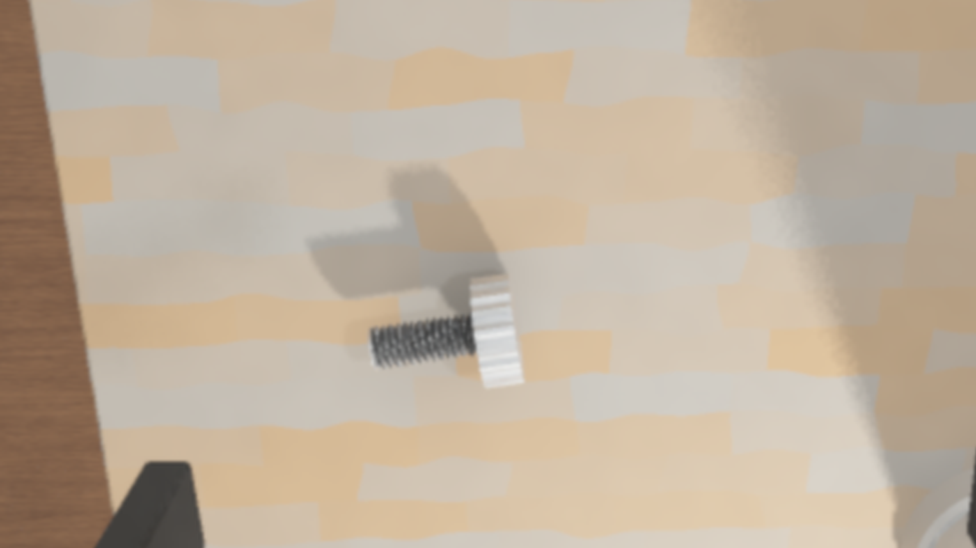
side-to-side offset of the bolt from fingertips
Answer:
4 cm left
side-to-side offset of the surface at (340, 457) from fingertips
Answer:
11 cm left
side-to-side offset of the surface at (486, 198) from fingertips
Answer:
3 cm left
